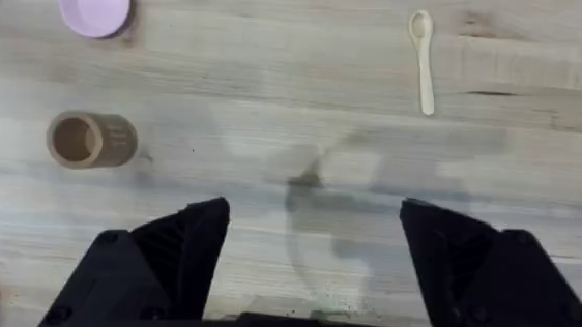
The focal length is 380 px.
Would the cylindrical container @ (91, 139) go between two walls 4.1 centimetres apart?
No
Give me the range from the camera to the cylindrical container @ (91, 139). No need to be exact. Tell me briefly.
Looks like 41 centimetres.
